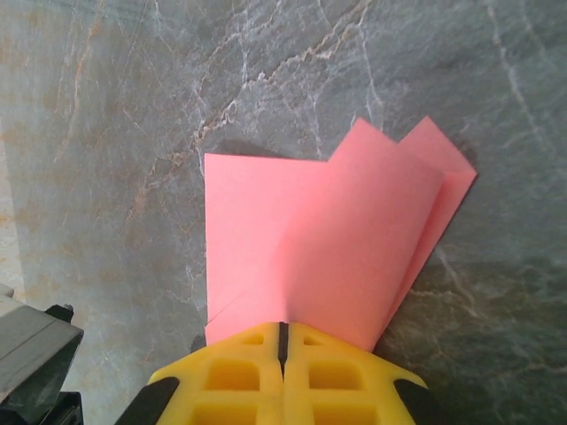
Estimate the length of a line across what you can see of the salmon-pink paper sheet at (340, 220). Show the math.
True size ≈ 4.5 cm
Edge pixels: (340, 145), (341, 338)
Apparent size = sqrt((341 - 340)^2 + (338 - 145)^2) = 193 px
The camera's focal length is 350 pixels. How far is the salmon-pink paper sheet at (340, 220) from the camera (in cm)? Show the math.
Depth = focal length * true size / apparent size = 350 * 4.5 / 193 = 8.2 cm
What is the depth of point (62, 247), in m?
0.312
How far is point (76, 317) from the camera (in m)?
0.303
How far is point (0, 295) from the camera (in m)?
0.123
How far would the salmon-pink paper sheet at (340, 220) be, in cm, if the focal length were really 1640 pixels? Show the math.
Depth = focal length * true size / apparent size = 1640 * 4.5 / 193 = 38.2 cm
